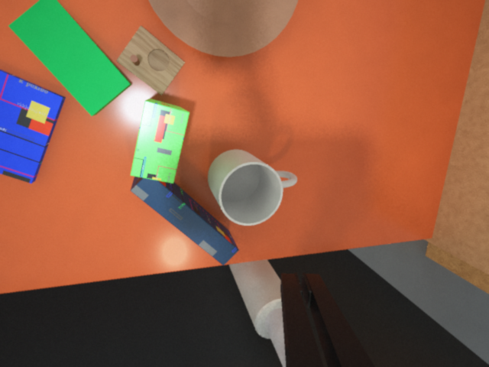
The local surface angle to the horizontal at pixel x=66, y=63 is 12 degrees.
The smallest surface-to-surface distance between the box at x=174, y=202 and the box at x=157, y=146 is 1.2 cm.
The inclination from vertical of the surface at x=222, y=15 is 90 degrees.
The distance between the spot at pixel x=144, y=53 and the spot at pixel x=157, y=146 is 16.6 cm.
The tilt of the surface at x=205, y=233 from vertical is 90 degrees.
